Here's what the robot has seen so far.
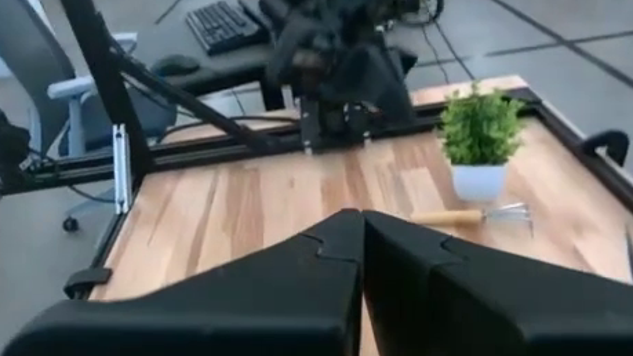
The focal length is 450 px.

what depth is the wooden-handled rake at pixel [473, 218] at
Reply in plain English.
It's roughly 0.60 metres from the lens.
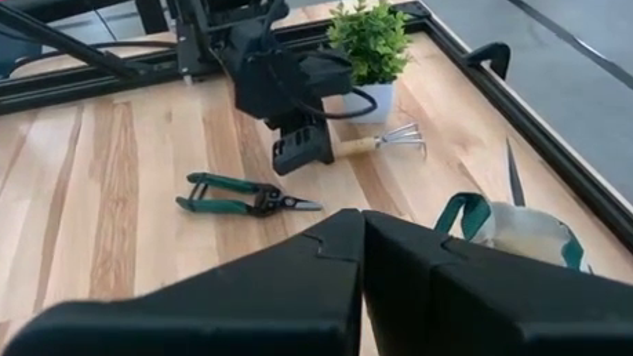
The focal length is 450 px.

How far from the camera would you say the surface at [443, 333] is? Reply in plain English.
It's about 0.06 metres away.
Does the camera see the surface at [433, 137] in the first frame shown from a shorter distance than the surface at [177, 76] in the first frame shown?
Yep
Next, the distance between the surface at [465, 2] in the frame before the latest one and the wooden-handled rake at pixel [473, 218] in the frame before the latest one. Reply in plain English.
roughly 4.08 metres
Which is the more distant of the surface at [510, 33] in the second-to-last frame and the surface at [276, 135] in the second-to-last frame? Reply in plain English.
Probably the surface at [510, 33] in the second-to-last frame.
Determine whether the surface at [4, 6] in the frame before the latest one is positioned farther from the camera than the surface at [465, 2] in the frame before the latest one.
Nope
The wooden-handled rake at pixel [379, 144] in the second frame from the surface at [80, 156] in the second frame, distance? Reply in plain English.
approx 0.40 metres
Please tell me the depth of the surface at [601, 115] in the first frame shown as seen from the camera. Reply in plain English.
2.33 metres or so.
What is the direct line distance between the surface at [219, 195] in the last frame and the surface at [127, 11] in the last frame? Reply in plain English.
0.68 metres
